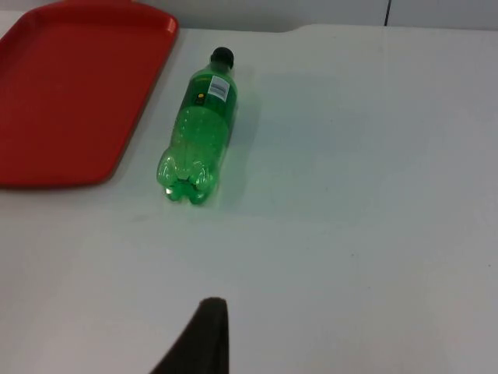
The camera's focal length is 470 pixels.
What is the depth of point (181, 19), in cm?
75.6
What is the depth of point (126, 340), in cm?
41.3
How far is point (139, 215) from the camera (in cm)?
50.2
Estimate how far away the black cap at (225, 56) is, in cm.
62.7
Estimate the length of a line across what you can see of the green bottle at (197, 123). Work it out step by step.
Actual span: about 6.1 cm
Edge pixels: (177, 118), (229, 132)
Span in the image = sqrt((229 - 177)^2 + (132 - 118)^2) = 54 px
